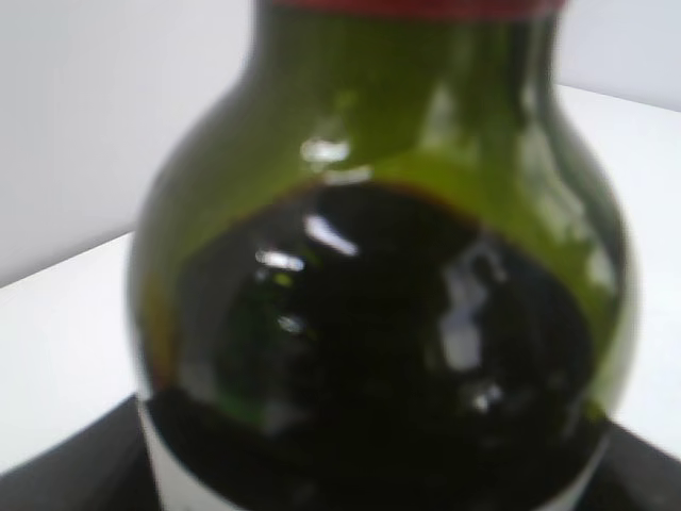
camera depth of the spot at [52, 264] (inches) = 12.9
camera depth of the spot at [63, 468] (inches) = 2.8
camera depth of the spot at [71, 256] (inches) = 13.2
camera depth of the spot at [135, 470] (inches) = 2.9
